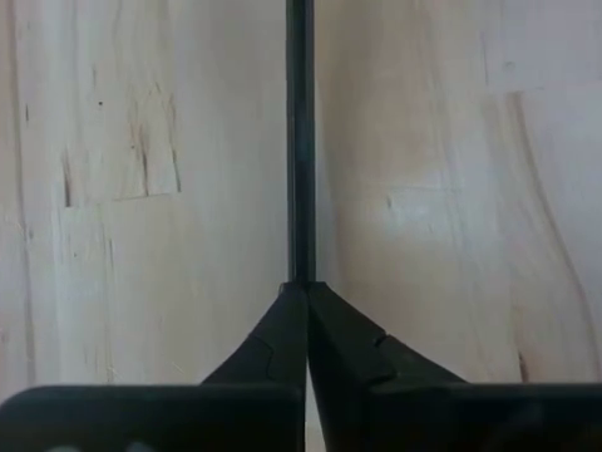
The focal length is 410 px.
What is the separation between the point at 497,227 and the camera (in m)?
0.097

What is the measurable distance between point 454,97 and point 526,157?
2.1 centimetres

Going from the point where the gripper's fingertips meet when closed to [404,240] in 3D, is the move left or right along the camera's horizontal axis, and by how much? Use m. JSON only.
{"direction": "right", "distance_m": 0.023}

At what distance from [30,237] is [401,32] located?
0.109 metres

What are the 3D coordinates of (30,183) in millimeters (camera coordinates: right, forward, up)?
(-74, 106, 12)

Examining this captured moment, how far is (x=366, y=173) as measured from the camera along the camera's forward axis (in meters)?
0.097

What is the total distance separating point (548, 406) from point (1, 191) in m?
0.127

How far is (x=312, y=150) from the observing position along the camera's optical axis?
9.8cm

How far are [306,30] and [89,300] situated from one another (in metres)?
0.088

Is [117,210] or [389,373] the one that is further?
[117,210]

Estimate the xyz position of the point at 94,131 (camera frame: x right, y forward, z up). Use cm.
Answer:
(-5.5, 10.6, 2.5)

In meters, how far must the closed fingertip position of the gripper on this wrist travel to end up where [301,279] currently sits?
0.014

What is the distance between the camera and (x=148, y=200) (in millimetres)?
104

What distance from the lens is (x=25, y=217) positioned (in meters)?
0.106

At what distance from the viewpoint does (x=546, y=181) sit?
97 mm

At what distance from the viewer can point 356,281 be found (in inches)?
3.83

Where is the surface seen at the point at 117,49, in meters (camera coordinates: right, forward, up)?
(-0.049, 0.106, 0.047)

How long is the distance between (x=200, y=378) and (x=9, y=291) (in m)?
0.058

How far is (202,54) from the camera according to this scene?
0.330 ft

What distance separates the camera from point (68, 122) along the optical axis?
4.17 inches

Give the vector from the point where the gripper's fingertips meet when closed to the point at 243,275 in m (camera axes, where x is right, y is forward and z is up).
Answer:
(-0.014, -0.011, 0.007)

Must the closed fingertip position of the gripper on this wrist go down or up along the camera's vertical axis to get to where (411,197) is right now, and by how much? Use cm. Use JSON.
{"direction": "up", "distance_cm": 2.5}

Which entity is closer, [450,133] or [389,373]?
[389,373]

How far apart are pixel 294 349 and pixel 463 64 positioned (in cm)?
7.4

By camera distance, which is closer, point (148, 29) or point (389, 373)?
point (389, 373)
